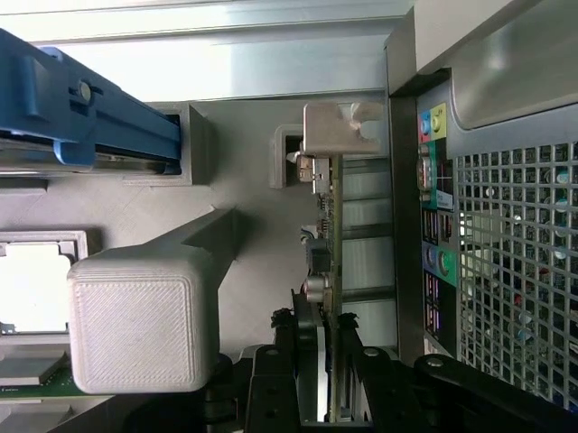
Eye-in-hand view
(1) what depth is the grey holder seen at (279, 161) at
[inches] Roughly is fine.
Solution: Looking through the camera, the grey holder seen at (279, 161) is about 7 in away.
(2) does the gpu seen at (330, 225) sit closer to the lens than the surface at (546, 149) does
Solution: nope
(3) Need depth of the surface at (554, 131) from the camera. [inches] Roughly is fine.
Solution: Relative to the camera, the surface at (554, 131) sits at a depth of 4 in.
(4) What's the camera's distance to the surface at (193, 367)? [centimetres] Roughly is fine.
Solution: The range from the camera to the surface at (193, 367) is 7 cm.
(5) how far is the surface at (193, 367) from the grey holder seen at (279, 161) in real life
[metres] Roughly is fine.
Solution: The grey holder seen at (279, 161) and the surface at (193, 367) sit about 0.11 m from each other.
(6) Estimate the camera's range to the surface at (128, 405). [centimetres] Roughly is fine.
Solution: Looking through the camera, the surface at (128, 405) is about 8 cm away.
